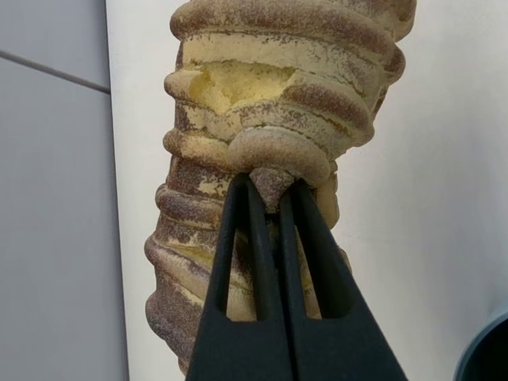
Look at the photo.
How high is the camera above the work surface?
Approx. 10.3 inches
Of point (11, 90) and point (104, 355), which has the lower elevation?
Point (104, 355)
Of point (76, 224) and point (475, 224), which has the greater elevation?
Point (76, 224)
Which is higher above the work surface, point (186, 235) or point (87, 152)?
Point (186, 235)
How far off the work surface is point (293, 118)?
Approx. 6.5 inches
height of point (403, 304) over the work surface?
Approx. 0.0 inches
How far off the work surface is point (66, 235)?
Approx. 2.0 inches
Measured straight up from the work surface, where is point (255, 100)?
Approx. 6.6 inches
